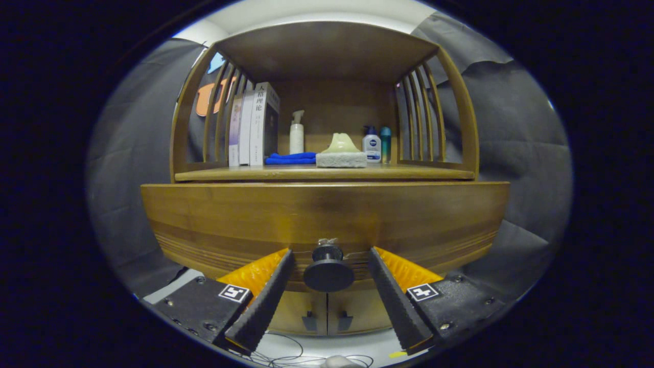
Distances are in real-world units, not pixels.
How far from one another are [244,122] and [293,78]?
1.006 ft

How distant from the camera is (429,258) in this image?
16.5 centimetres

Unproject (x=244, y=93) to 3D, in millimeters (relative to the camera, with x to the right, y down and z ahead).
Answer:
(-245, -301, 339)

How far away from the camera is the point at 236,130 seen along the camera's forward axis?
1.184ft

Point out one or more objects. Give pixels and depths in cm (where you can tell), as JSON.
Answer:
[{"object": "drawer", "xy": [327, 220]}, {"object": "bench", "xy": [408, 174]}, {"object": "folded blue cloth", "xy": [291, 158], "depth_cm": 39.6}, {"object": "pale sponge block", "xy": [341, 159], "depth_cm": 20.3}, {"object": "white pump bottle", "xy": [296, 134], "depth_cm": 47.9}, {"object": "round dark knob", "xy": [328, 274], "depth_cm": 11.1}]

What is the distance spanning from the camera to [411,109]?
408mm

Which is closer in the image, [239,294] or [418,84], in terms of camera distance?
[239,294]

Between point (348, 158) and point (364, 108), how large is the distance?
16.99 inches

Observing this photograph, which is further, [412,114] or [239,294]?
[412,114]

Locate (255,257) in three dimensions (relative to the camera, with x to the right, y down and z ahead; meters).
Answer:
(-0.083, 0.088, 0.151)

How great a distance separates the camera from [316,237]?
14.9 cm

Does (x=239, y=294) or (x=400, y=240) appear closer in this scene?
(x=239, y=294)

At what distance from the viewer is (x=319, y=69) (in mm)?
413

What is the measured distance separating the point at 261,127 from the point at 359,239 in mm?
379

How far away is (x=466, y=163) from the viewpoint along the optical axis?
22.7cm

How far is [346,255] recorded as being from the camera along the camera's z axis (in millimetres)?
154

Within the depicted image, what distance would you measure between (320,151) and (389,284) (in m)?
0.50

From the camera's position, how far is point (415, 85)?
13.76 inches
